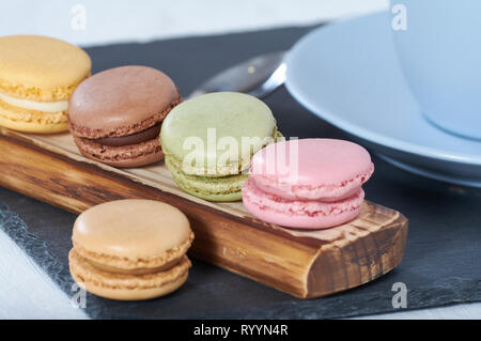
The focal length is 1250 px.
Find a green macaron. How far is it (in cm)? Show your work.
Location: (216, 142)
Opposite edges: (175, 181), (261, 101)
Apparent size = sqrt((261 - 175)**2 + (181 - 101)**2) = 117 px
Real size ~ 4.3 cm
Distance = focal length * real size / apparent size = 1250 * 4.3 / 117 = 45.9 cm
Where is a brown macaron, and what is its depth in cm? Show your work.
Location: (122, 114)
Opposite edges: (79, 149), (169, 78)
Apparent size = sqrt((169 - 79)**2 + (149 - 78)**2) = 115 px
Real size ~ 4.4 cm
Distance = focal length * real size / apparent size = 1250 * 4.4 / 115 = 47.8 cm
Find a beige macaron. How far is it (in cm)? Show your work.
Location: (130, 249)
Opposite edges: (68, 254), (190, 244)
Apparent size = sqrt((190 - 68)**2 + (254 - 244)**2) = 122 px
Real size ~ 4.2 cm
Distance = focal length * real size / apparent size = 1250 * 4.2 / 122 = 43.0 cm
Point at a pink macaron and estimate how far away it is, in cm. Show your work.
Location: (308, 183)
Opposite edges: (243, 192), (372, 172)
Apparent size = sqrt((372 - 243)**2 + (192 - 172)**2) = 131 px
Real size ~ 4.6 cm
Distance = focal length * real size / apparent size = 1250 * 4.6 / 131 = 43.9 cm
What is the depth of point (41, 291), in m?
0.45
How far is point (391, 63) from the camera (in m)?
0.61
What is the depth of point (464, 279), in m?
0.45
